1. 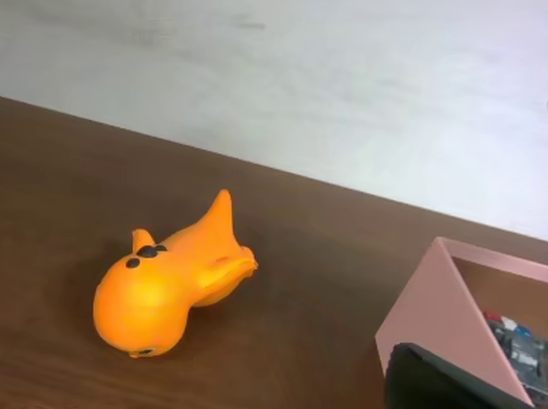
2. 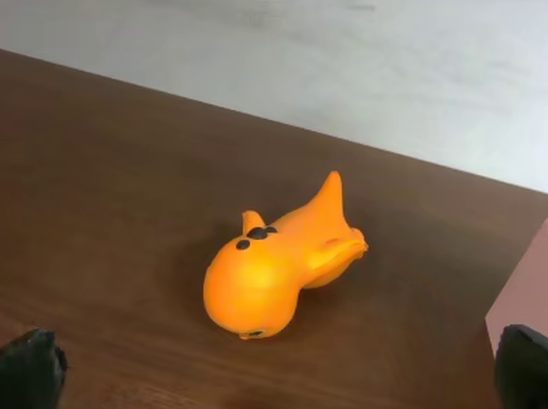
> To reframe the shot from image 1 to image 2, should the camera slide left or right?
Left.
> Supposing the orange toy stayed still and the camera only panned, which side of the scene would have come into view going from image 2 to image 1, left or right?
Right.
